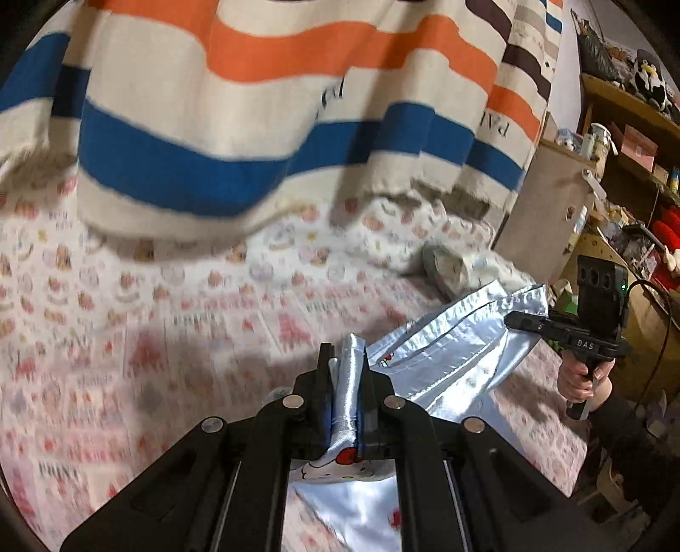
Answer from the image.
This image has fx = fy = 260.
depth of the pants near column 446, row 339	19.2 cm
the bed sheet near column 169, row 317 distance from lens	25.3 cm
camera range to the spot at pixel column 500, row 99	34.6 cm
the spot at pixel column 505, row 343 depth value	21.5 cm
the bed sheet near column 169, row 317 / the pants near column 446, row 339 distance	28.5 cm
